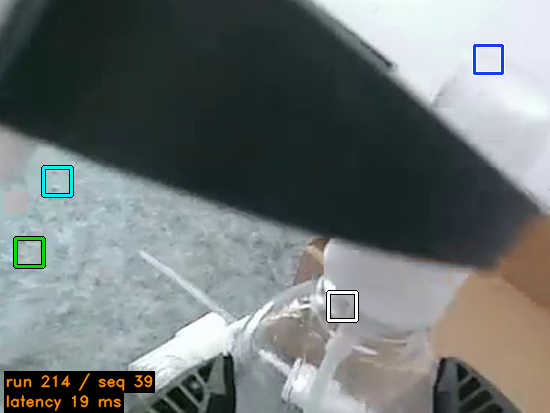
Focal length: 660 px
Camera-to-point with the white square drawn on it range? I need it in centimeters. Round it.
The point with the white square drawn on it sits about 12cm away.
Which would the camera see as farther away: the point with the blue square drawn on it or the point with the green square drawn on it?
That would be the point with the blue square drawn on it.
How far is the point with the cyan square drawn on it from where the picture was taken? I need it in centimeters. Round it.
Somewhere near 34cm.
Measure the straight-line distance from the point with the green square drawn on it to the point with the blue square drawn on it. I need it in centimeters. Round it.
~34cm
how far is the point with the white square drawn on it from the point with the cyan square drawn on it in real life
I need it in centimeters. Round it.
About 26cm.
